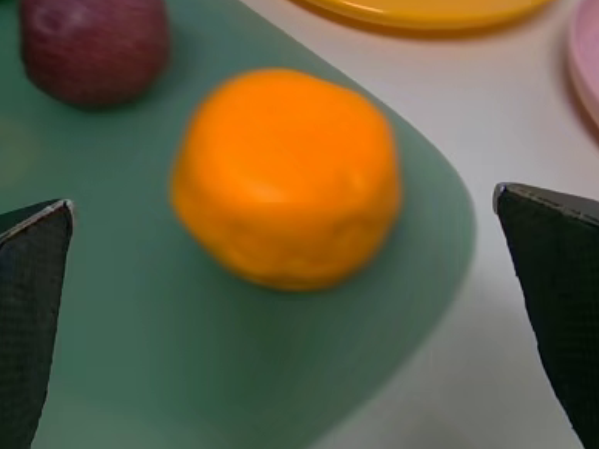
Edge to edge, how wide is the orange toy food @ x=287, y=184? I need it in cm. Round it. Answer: I'd estimate 7 centimeters.
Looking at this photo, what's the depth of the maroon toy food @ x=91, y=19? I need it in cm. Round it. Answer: It's 23 centimeters away.
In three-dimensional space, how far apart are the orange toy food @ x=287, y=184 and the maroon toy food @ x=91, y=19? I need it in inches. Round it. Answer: Roughly 4 inches.
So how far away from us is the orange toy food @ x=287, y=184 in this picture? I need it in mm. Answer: About 173 millimeters.
